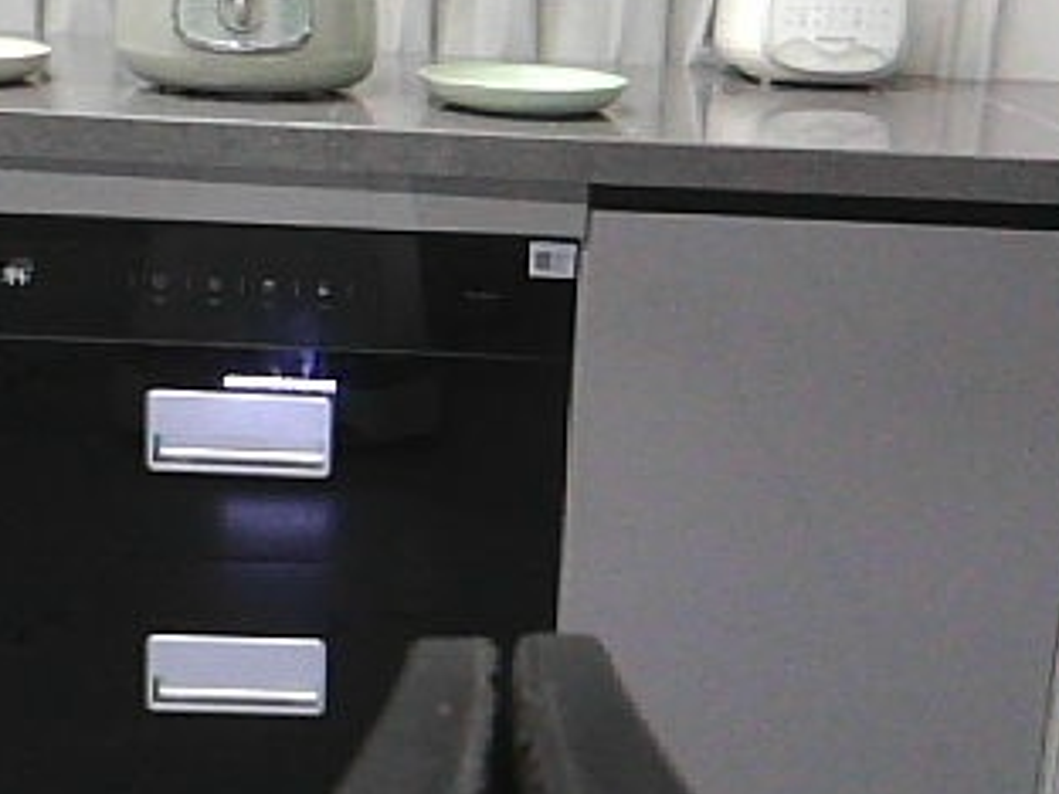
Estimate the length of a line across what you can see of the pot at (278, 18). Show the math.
Actual span ≈ 23.6 cm
Edges: (118, 14), (376, 22)
Apparent span = √((376 − 118)² + (22 − 14)²) = 258 px
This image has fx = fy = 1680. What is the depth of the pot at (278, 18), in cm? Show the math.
Distance = focal length × actual span / apparent span = 1680 × 23.6 / 258 = 153.7 cm
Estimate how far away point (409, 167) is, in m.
1.433
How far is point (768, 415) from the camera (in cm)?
150.5
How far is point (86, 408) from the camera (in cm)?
149.6
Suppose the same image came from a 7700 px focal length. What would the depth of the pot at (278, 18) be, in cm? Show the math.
Distance = focal length × actual span / apparent span = 7700 × 23.6 / 258 = 704.3 cm
